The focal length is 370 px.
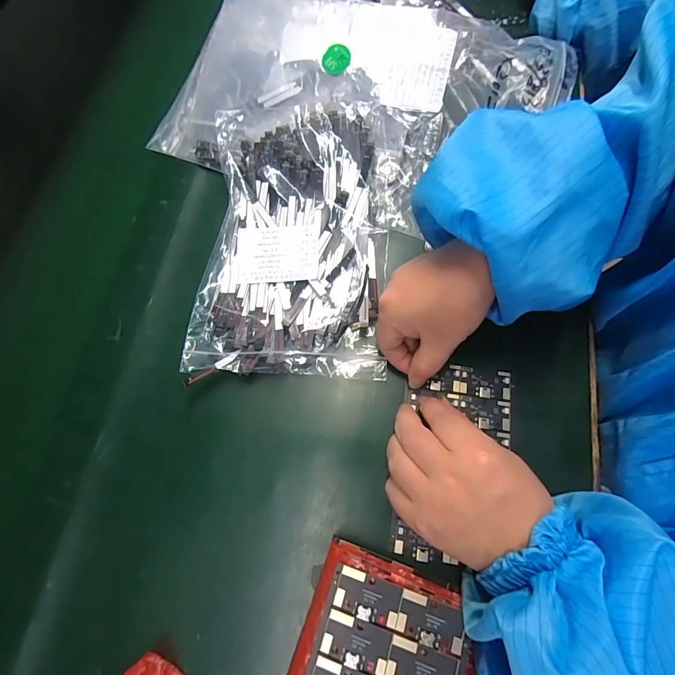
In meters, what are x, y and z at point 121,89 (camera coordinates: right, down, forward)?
(-0.635, -0.728, 1.064)

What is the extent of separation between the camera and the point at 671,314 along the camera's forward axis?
21.5 cm

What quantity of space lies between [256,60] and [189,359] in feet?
0.912

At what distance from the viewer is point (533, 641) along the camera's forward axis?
159 mm

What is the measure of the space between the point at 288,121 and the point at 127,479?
31.7cm

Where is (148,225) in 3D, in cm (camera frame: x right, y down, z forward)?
(-17.0, -10.0, 32.6)

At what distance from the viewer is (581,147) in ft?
0.599

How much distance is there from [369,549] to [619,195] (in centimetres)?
25.4

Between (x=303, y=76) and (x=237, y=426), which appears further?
(x=303, y=76)

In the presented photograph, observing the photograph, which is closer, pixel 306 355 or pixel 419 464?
pixel 419 464

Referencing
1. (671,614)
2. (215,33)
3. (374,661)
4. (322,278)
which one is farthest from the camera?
(215,33)

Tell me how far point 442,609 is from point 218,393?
0.199 meters

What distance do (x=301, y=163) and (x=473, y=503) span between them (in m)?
0.288

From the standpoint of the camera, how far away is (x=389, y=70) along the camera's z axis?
308 millimetres

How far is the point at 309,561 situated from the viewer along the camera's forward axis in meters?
0.244

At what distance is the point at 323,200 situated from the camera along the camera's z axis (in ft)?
1.034

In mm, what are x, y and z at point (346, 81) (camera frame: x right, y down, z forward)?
(7, -218, 311)

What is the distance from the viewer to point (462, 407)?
27.1 cm

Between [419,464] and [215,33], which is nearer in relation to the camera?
[419,464]

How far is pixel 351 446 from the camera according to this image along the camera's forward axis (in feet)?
0.886

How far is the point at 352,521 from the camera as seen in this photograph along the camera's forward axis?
25.1 centimetres

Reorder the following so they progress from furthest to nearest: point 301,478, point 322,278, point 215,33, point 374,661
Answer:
1. point 215,33
2. point 322,278
3. point 301,478
4. point 374,661

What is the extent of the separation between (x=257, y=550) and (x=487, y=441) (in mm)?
169
